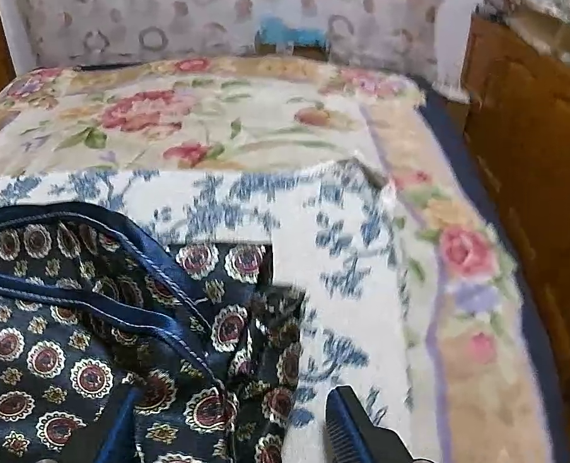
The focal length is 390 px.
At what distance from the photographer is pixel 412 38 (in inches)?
67.70

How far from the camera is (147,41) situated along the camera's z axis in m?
1.759

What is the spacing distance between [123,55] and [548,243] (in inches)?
83.35

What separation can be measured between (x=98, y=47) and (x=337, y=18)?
1206mm

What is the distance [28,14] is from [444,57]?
85.63 inches

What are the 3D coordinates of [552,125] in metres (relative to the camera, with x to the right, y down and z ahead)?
(1.006, -0.439, 1.188)

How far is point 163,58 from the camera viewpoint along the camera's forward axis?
1822 millimetres

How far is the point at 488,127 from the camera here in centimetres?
170.9

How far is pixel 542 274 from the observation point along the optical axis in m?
1.277

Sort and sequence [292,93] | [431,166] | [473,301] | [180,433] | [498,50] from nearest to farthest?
[180,433]
[473,301]
[431,166]
[292,93]
[498,50]

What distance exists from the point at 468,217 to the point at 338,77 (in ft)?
2.306

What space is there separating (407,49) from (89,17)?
1589 millimetres

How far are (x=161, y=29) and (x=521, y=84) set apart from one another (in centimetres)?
166.5

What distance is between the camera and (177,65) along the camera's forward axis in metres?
1.224

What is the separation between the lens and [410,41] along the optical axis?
5.688ft

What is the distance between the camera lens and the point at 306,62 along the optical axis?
1.277 m

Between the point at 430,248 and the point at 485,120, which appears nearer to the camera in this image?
the point at 430,248

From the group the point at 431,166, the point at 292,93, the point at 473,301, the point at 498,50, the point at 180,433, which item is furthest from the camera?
the point at 498,50

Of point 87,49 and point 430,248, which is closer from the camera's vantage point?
point 430,248

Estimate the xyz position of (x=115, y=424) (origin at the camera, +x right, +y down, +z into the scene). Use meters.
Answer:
(-0.041, 0.047, 0.081)

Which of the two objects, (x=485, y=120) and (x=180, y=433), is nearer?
(x=180, y=433)

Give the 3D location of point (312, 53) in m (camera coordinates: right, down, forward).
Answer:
(0.140, -0.803, 1.637)

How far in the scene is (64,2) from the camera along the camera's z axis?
1555 millimetres
